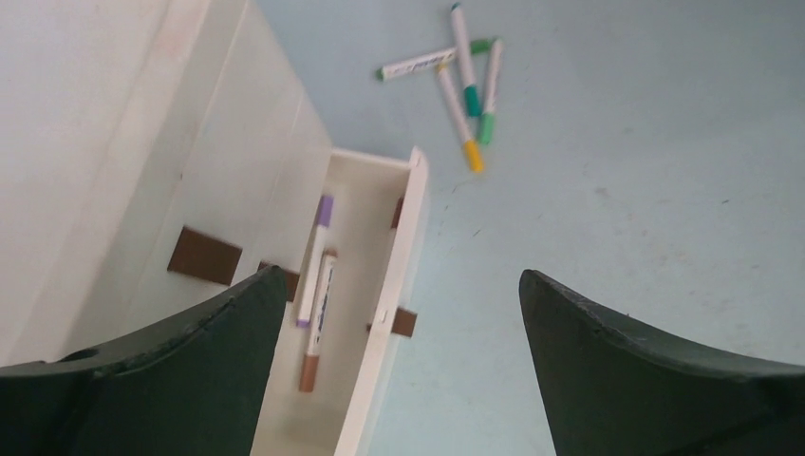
Suppose you tipped the photo onto its side so its top edge faced right. Which of the purple marker @ (326,223) or the yellow-capped marker @ (445,80) would sit nearer the left edge?
Answer:
the purple marker
For the yellow-capped marker @ (445,80) to switch to the other side of the gripper, must it move left or right in the camera's view?
Answer:
left
Trimming the image from the bottom edge upward, which of the purple marker @ (326,223) or the yellow-capped marker @ (445,80) stays visible longer?
Answer:
the yellow-capped marker
